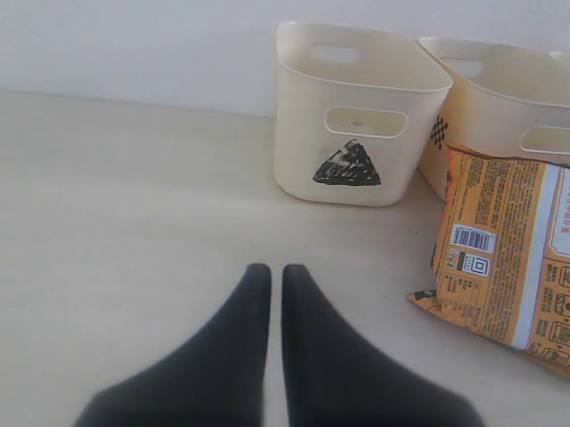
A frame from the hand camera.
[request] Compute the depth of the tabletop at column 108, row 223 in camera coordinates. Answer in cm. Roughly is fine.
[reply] 40 centimetres
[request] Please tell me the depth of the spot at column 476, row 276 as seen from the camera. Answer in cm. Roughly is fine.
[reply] 31 centimetres
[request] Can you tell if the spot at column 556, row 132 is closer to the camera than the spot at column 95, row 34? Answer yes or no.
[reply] yes
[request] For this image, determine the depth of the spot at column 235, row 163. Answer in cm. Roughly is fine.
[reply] 52 centimetres
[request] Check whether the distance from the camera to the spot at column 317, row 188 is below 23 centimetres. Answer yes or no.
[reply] no
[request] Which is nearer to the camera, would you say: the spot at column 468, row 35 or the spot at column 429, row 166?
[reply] the spot at column 429, row 166
